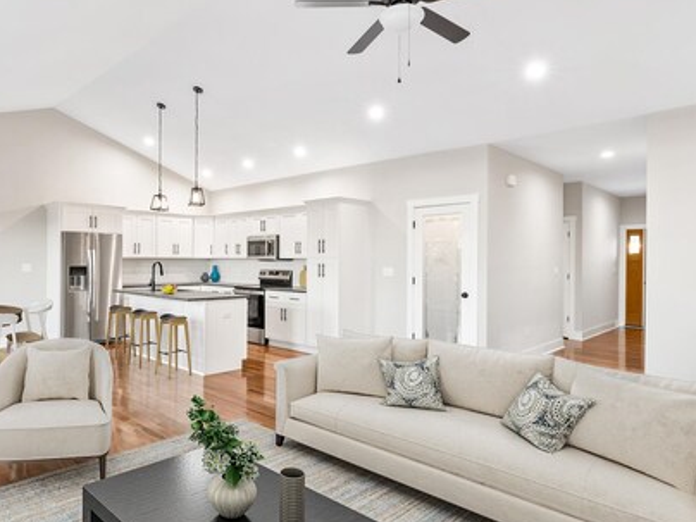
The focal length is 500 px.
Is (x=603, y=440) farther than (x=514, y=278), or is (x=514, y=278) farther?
(x=514, y=278)

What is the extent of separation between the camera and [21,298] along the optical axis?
6927 mm

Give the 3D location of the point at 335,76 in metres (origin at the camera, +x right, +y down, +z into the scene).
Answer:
(-0.16, -1.91, 5.19)

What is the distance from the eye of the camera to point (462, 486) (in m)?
2.65

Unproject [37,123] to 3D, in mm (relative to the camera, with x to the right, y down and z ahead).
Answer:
(-4754, -2107, 7068)

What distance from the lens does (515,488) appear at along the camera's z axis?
2484mm

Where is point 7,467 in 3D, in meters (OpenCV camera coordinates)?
(-2.22, 1.35, 2.97)

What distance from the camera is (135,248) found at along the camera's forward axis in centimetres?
823

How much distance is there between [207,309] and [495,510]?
3.97m

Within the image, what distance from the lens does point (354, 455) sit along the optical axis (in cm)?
310

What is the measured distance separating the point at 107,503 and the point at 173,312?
4.25 metres

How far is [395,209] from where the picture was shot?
695 cm

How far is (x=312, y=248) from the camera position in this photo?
23.1 ft

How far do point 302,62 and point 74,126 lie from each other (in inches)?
183

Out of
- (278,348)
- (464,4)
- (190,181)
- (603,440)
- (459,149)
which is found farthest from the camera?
(190,181)

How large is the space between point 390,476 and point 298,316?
4556 millimetres

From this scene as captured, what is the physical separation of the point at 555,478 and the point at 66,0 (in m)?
4.42

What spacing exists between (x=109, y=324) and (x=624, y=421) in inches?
259

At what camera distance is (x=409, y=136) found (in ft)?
20.6

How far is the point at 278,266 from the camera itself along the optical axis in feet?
27.6

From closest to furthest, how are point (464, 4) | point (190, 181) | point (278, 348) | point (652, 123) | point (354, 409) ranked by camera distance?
point (354, 409), point (464, 4), point (652, 123), point (278, 348), point (190, 181)

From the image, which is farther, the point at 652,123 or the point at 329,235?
the point at 329,235

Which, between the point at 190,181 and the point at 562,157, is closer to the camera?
the point at 562,157
